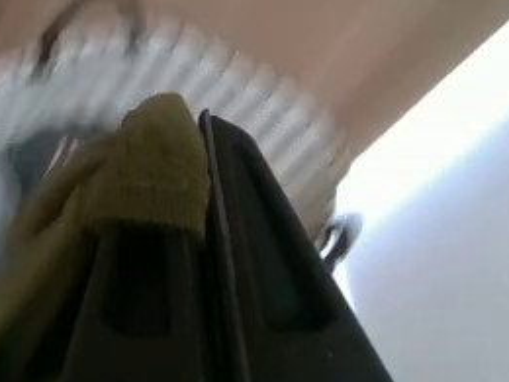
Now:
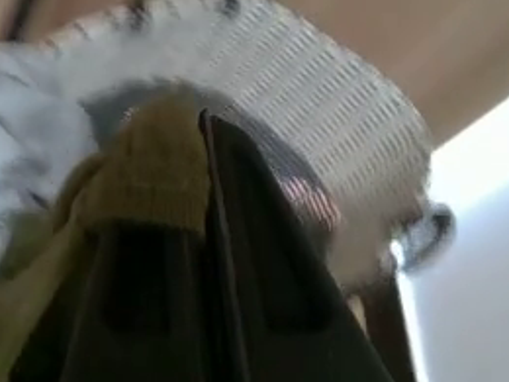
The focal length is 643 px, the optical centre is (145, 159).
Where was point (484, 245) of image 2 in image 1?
[403, 248]
